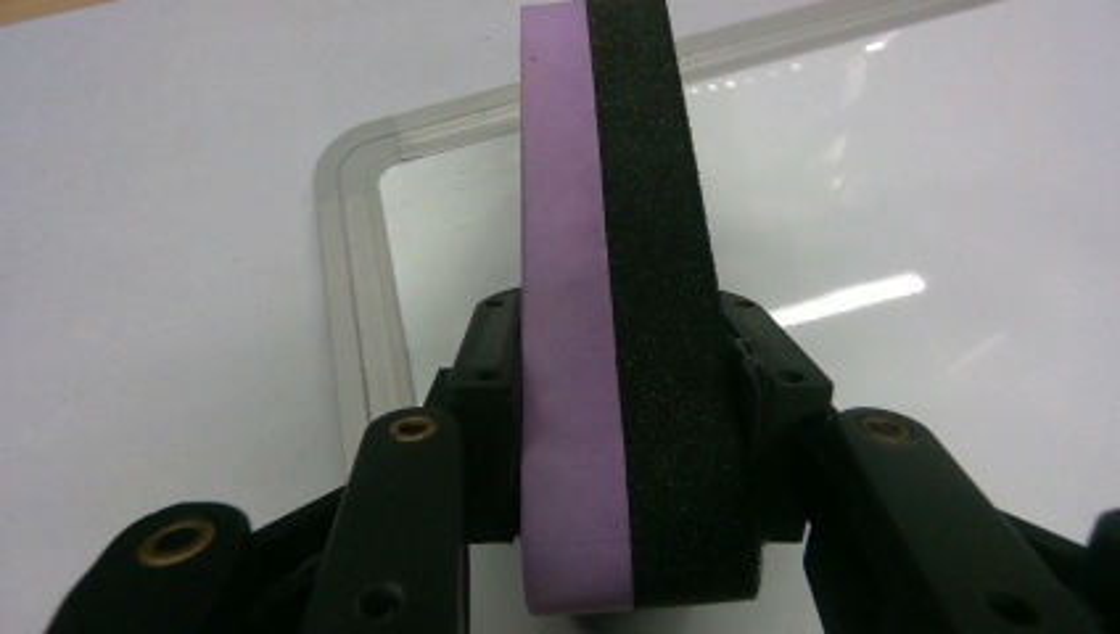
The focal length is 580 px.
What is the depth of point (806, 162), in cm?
15.0
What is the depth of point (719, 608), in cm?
10.7
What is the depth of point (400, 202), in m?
0.156
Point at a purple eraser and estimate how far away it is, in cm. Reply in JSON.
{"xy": [574, 453], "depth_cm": 6.8}
